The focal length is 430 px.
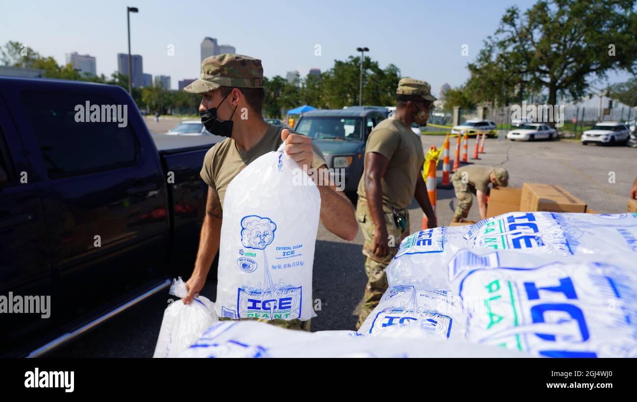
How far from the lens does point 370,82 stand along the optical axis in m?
31.5

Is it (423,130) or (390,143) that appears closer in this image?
(390,143)

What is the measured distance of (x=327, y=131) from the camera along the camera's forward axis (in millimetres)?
9398

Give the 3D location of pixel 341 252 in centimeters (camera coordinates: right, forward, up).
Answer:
(30, 575, -69)

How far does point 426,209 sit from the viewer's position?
12.0 feet

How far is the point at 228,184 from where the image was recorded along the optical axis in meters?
1.96

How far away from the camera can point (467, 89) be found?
43375 mm

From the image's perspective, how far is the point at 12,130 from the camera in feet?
8.19

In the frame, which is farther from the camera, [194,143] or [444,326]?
[194,143]

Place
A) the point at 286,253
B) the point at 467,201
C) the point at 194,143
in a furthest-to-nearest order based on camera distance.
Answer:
the point at 467,201 > the point at 194,143 > the point at 286,253

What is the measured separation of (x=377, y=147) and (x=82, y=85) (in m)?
2.15

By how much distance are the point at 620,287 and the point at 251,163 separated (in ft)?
4.06

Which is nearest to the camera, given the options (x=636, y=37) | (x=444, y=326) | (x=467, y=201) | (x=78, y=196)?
(x=444, y=326)

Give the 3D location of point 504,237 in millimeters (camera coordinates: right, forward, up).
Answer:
(588, 1368, -116)

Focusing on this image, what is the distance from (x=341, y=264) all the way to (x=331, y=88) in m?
31.9

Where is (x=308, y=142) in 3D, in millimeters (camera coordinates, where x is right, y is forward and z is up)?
(-39, 1755, 238)

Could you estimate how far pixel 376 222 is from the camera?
3027 millimetres

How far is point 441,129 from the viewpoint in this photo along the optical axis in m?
42.5

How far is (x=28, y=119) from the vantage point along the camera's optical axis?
2611 mm

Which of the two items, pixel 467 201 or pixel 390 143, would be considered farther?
pixel 467 201

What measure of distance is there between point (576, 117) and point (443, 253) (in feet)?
143

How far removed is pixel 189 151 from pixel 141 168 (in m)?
0.68
